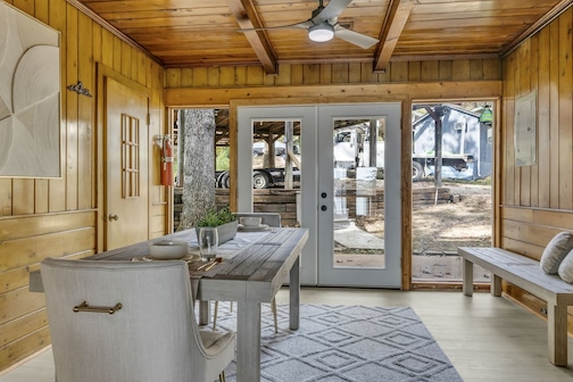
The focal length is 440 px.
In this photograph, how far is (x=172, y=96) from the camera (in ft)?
15.7

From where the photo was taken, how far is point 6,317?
97.4 inches

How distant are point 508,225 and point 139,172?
3.61 meters

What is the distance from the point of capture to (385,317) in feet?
11.7

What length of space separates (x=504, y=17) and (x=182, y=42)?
277 centimetres

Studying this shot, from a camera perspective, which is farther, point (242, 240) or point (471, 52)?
point (471, 52)

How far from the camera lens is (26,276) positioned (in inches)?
104

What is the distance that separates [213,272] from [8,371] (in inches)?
69.7

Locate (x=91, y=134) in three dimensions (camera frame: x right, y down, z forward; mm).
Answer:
(-1518, -438, 3341)

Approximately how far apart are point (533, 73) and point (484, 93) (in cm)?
69

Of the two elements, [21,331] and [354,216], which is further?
[354,216]

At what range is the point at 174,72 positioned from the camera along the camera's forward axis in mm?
4793

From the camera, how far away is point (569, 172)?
3249mm

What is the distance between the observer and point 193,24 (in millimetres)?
3623

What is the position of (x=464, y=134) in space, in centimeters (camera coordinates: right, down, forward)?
(410, -130, 1020)

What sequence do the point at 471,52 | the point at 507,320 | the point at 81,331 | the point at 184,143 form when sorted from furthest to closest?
the point at 184,143 → the point at 471,52 → the point at 507,320 → the point at 81,331

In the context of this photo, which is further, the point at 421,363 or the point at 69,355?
the point at 421,363

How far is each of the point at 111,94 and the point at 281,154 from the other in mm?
1845

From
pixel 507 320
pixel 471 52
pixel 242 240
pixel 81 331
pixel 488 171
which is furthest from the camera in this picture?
pixel 488 171

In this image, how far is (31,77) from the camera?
101 inches

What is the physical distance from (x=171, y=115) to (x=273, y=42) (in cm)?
151

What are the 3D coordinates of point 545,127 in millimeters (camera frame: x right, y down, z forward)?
(2092, -512, 3597)

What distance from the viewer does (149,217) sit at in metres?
4.35
